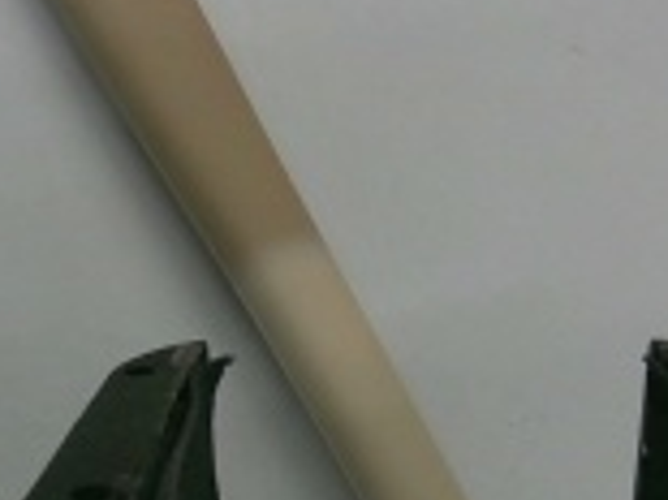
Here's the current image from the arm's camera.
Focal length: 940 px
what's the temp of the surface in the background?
Can't tell its temperature from a photo.
Find the distance between the point at <346, 364> and the camera. Tell me briefly.
Looks like 14.2 centimeters.
The surface at <6, 15> is less than 30 centimeters from camera, true?
yes
Where along the depth axis is the surface at <131, 230>, counting from the camera? Tell me briefly.
15.7 centimeters, roughly.
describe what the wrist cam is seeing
A long tan strip or bar slants from the upper left down to the bottom middle over a plain light grey surface. Part of it looks darker, as if in shadow, and the lower part is lighter. Dark gripper fingertips show at the lower left and lower right, and the image is a bit blurry.
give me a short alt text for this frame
A tan, bar-like object runs diagonally across a pale grey surface, with dark gripper fingers at the lower edges.
